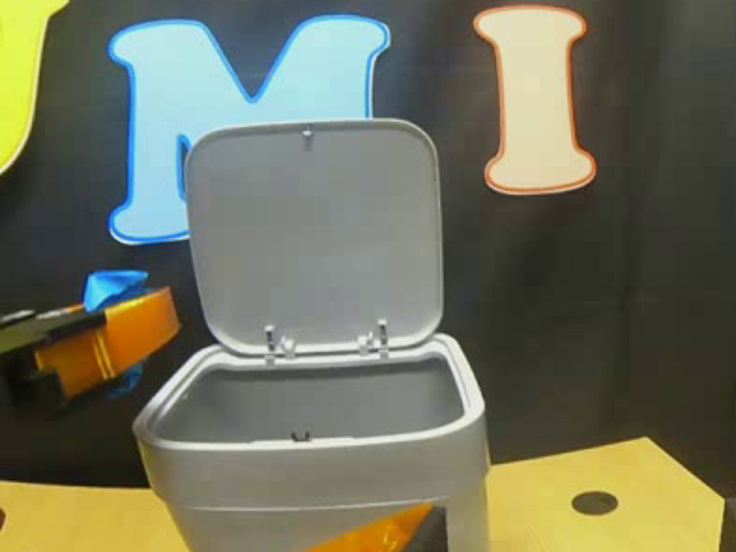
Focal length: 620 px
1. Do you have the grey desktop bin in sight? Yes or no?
Yes.
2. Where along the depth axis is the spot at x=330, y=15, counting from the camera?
I'd estimate 27.5 inches.
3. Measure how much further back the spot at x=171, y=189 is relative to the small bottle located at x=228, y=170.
I don't see any small bottle in this image.
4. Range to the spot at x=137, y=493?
27.0 inches from the camera.
